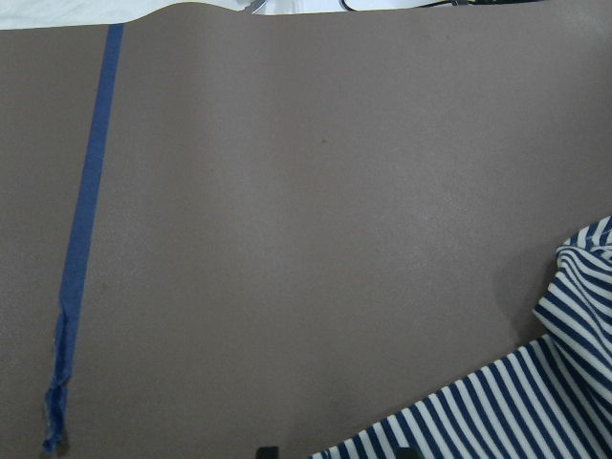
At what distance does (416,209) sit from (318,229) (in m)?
0.05

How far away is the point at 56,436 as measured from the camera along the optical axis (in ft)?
0.54

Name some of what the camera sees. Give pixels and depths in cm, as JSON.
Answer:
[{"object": "striped hem", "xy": [516, 401], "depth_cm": 17.3}]

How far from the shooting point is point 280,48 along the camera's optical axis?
11.08 inches

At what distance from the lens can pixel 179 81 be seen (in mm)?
263

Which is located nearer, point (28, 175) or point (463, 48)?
point (28, 175)

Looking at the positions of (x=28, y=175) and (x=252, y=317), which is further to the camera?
(x=28, y=175)

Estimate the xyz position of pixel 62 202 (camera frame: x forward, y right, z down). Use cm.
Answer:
(21.7, -11.9, -1.5)

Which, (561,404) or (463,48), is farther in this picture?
(463,48)

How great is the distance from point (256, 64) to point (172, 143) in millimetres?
77

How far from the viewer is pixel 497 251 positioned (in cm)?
21.0

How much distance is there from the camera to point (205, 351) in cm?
18.2

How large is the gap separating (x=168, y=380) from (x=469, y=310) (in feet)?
0.42

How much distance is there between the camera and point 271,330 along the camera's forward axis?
0.613ft

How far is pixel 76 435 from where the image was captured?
164mm

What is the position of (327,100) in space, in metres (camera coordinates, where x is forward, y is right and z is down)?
(0.259, 0.012, -0.076)

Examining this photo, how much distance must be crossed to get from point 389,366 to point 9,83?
264 mm

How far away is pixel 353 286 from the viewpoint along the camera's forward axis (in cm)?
19.8
